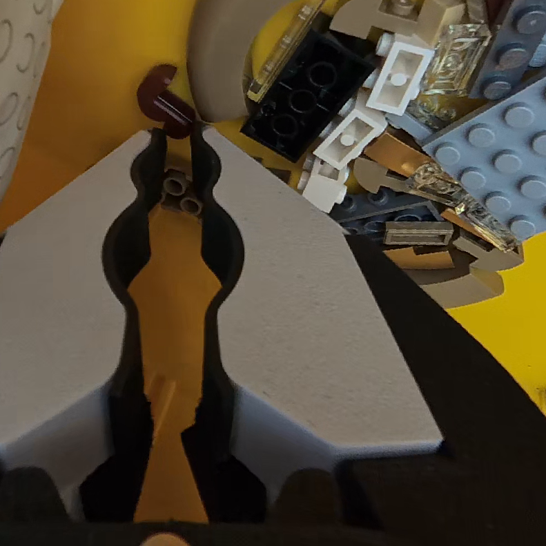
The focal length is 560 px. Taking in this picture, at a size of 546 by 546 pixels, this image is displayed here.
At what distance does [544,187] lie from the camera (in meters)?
0.12

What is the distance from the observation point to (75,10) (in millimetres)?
126

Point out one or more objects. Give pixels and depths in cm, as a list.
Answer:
- black brick (308,92): 12.2 cm

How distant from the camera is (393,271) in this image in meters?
0.09

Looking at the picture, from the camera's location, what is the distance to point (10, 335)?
0.246 feet

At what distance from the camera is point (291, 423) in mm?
71

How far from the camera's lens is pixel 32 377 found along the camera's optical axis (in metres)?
0.07

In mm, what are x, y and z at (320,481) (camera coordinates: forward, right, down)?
(66, 4, 21)

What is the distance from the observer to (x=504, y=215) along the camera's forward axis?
13.4 centimetres

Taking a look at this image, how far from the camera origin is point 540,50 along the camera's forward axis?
0.11m
